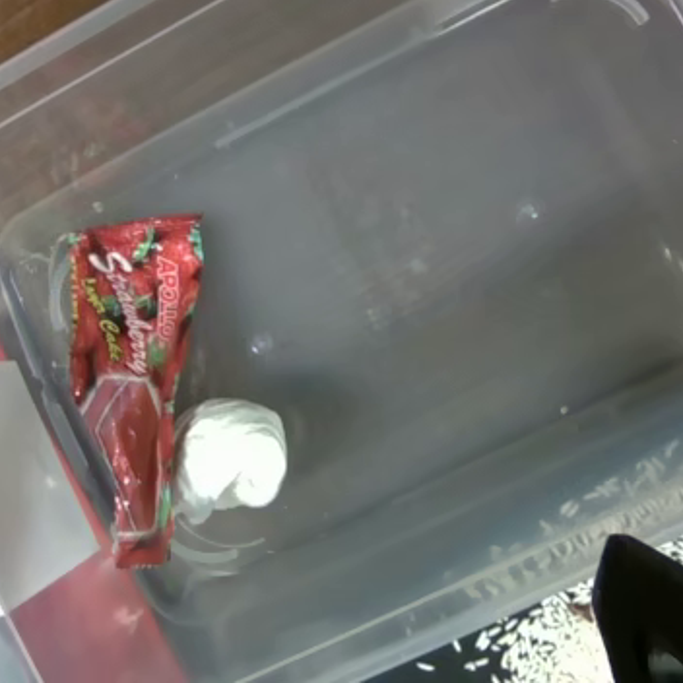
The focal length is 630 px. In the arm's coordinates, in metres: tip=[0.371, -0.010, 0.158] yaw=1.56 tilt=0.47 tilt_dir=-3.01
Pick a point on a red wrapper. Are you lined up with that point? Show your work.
Red wrapper: pixel (136, 259)
Going straight down, the gripper lands at: (323, 431)
Error right in the image ≈ -0.077 m
Error up in the image ≈ 0.070 m
Image right, in the arm's axes = (cos(yaw), sin(yaw)) = (cos(1.56), sin(1.56)) = (0.011, 1.000)
Image up, in the arm's axes = (-sin(yaw), cos(yaw)) = (-1.000, 0.011)
Move = error right * image right + error up * image up = -0.077 * (0.011, 1.000) + 0.070 * (-1.000, 0.011) = (-0.071, -0.076) m
Goal = tip + move = (0.371, -0.010) + (-0.071, -0.076) = (0.300, -0.086) m
Length of the move = sqrt((-0.071)^2 + (-0.076)^2) = 0.104 m
Lined up (within 0.02 m)? 0.104 >= 0.02, so no
